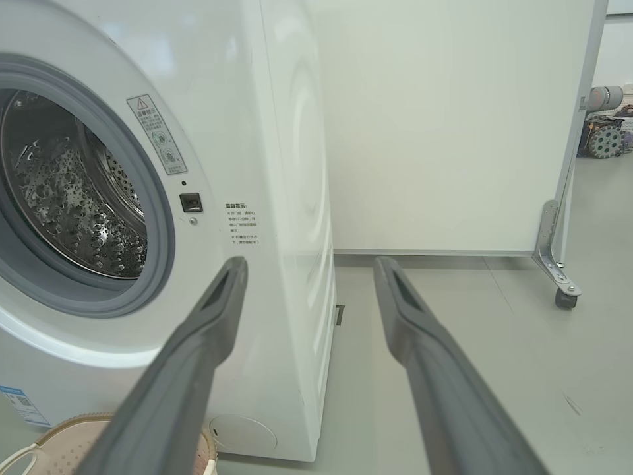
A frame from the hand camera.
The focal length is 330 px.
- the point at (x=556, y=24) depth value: 732 mm
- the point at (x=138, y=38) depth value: 271 mm
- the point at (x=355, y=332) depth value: 806 mm
